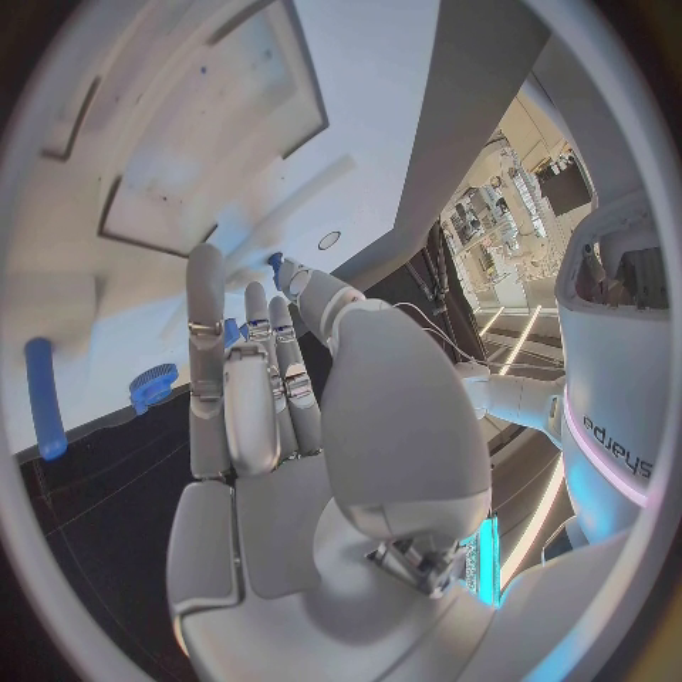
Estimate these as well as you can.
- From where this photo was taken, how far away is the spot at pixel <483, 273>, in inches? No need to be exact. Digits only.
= 101
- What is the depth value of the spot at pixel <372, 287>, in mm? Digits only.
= 677
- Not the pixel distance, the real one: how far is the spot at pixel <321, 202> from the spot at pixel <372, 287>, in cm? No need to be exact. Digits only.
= 59
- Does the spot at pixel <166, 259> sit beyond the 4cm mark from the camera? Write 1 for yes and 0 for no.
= 1
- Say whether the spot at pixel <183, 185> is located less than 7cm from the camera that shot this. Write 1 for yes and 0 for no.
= 1
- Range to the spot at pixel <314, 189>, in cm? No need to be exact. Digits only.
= 10
